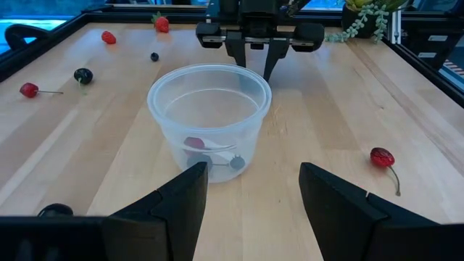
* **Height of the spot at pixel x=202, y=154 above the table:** 0.05 metres.
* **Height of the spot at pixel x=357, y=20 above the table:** 0.04 metres.
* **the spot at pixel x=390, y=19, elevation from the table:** 0.05 metres.
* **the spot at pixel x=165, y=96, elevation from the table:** 0.07 metres.
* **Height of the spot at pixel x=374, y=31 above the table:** 0.02 metres.
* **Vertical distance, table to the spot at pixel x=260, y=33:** 0.07 metres.
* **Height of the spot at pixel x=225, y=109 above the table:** 0.04 metres.
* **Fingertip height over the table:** 0.11 metres.
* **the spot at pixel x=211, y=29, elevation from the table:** 0.08 metres.
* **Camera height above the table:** 0.20 metres.
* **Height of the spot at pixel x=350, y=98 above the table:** 0.00 metres.
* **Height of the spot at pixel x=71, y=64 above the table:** 0.00 metres.
